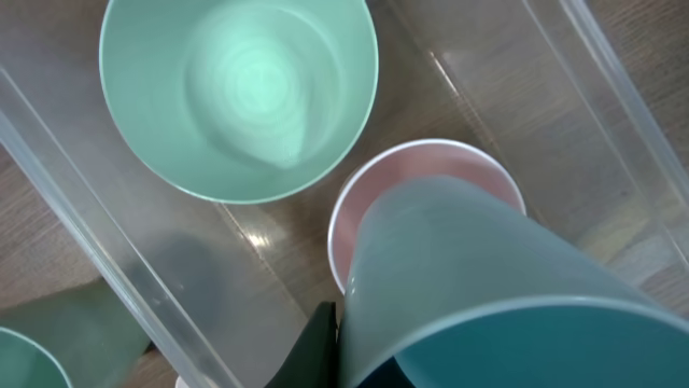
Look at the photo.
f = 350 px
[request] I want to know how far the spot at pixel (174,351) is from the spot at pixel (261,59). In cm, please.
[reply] Roughly 15.1 centimeters in a straight line.
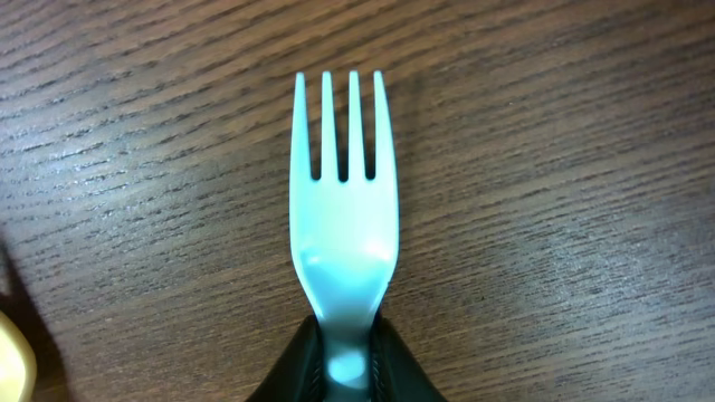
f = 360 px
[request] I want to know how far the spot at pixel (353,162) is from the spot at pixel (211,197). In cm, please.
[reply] Roughly 3.6 centimeters in a straight line.
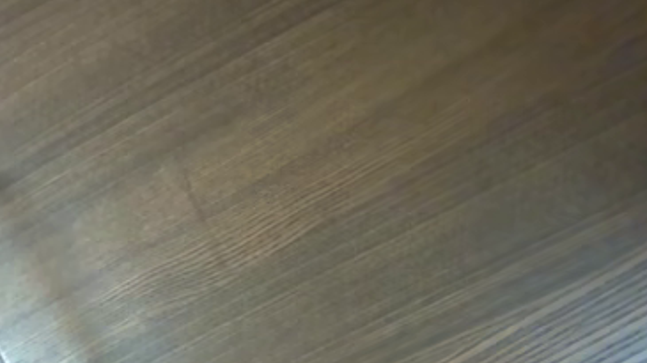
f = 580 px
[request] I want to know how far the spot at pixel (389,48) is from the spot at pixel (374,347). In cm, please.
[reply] Roughly 21.4 centimeters in a straight line.
